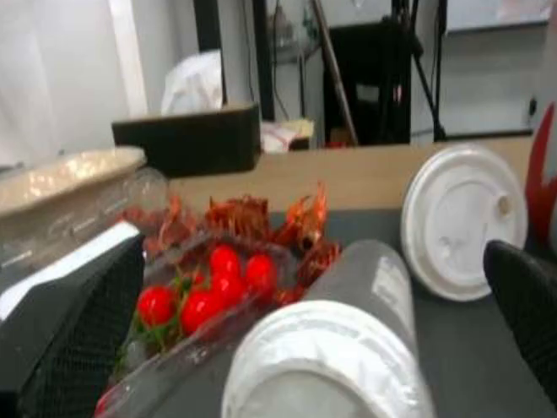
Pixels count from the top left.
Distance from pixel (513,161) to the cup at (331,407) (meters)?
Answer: 0.553m
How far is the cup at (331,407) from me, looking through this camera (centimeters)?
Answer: 14.4cm
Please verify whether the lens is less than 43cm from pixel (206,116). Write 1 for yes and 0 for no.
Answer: 0
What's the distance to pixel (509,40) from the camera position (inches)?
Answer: 93.1in
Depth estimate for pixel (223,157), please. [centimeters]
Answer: 66.5cm
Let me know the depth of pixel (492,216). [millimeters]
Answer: 298mm
